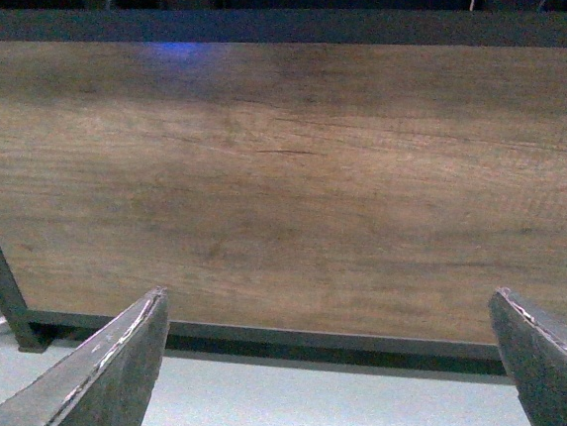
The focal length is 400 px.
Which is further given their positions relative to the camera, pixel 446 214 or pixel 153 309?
pixel 446 214

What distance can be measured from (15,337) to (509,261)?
2.644 feet

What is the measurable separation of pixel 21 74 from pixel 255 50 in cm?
27.2

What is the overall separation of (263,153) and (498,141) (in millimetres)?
258

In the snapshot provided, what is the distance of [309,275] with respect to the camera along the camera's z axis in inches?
21.72

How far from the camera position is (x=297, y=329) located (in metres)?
0.620

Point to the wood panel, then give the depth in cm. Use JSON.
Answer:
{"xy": [294, 169], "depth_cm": 46.6}

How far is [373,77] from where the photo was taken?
0.401 meters

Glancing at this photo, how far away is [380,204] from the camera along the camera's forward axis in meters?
0.474

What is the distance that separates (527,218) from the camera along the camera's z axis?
0.457 metres

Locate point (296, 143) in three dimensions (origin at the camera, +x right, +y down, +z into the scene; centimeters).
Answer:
(1.5, -7.9, 44.9)

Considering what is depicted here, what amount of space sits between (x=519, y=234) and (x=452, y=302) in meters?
0.134

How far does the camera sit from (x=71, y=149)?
1.608ft

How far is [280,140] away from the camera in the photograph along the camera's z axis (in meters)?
0.449

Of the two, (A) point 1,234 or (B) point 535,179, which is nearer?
(B) point 535,179

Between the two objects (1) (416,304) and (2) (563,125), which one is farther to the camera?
(1) (416,304)

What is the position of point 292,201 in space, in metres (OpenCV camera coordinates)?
(0.011, -0.014, 0.489)

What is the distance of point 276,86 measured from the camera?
1.375 ft
